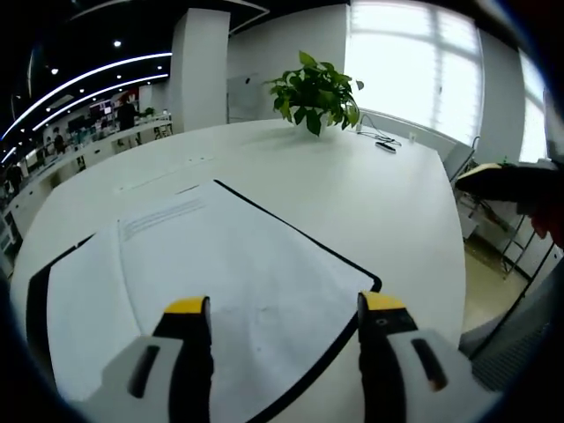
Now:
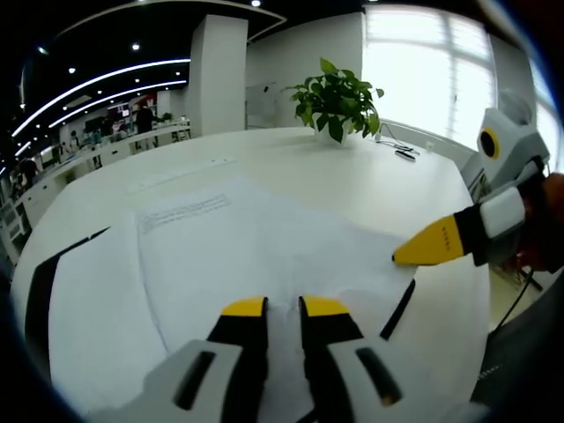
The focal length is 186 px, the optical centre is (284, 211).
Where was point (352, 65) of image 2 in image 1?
[335, 56]
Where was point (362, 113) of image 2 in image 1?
[341, 105]
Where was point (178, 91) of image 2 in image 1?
[160, 85]
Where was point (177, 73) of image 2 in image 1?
[159, 67]
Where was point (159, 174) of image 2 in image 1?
[140, 175]
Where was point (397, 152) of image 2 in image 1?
[377, 143]
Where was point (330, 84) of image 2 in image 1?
[309, 76]
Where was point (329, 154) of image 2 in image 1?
[307, 148]
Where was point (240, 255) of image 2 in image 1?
[212, 258]
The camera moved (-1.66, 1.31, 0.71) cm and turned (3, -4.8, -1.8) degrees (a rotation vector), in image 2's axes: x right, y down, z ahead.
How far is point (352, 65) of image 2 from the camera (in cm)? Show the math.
Match in image 1: (335, 56)
Lens distortion: too large to triangulate
Depth by eye ≈ 171.0 cm
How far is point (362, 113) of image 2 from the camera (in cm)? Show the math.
Match in image 1: (341, 105)
Lens distortion: too large to triangulate
Depth by eye ≈ 62.1 cm
